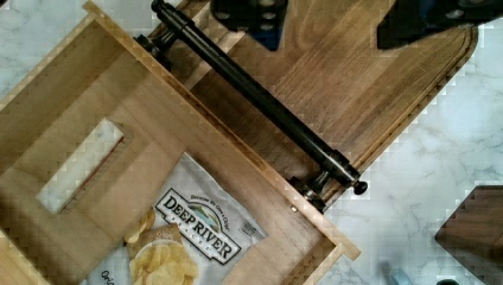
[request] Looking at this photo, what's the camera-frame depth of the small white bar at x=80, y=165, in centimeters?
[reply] 40.1 cm
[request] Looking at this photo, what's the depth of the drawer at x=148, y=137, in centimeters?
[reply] 43.7 cm
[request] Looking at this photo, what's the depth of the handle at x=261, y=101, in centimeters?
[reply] 38.0 cm
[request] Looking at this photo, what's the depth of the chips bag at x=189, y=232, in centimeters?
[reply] 38.6 cm
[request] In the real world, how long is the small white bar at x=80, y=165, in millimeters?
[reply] 112 mm
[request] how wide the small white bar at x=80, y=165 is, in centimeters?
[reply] 3.0 cm
